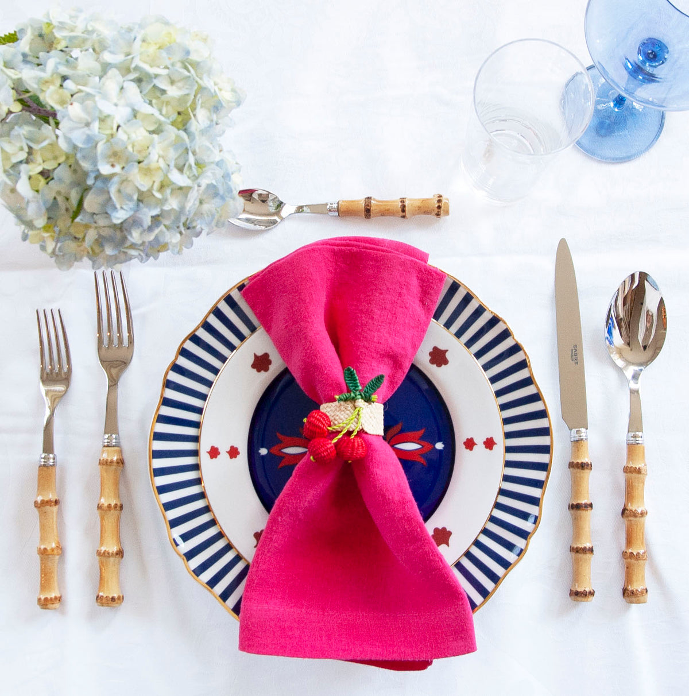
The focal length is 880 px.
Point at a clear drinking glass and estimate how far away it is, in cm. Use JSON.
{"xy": [525, 115], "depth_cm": 59.6}
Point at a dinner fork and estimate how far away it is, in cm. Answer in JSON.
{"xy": [111, 449], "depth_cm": 56.7}
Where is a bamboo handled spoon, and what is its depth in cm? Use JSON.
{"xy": [633, 357], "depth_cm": 57.7}
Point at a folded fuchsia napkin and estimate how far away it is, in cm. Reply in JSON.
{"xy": [337, 505], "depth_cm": 53.5}
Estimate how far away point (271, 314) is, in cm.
54.4
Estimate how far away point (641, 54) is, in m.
0.543
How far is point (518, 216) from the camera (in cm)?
59.6
